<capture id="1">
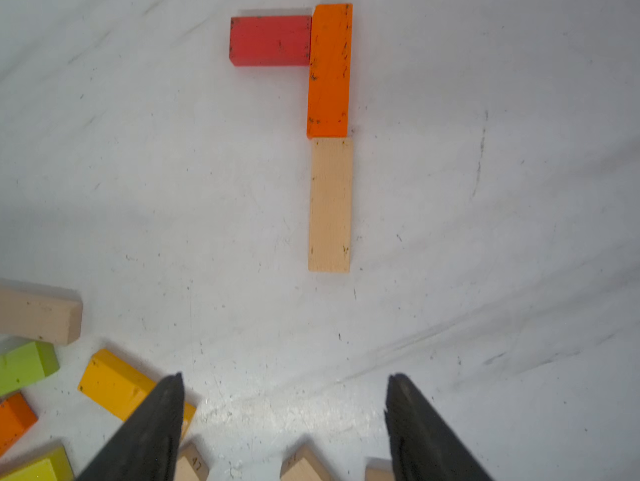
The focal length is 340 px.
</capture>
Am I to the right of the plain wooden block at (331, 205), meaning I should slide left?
No.

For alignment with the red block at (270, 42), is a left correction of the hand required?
Yes.

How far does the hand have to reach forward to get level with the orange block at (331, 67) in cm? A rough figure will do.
19

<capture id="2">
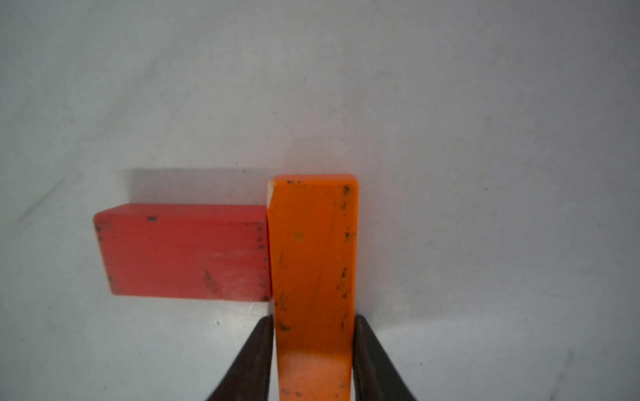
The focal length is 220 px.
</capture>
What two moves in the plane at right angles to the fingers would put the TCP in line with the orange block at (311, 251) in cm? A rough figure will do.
left: 0, then up: 4

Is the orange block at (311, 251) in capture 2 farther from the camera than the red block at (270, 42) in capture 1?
No.

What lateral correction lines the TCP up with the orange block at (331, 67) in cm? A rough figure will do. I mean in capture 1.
right: 3

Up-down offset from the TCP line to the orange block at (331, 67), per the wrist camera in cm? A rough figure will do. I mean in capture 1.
up: 6

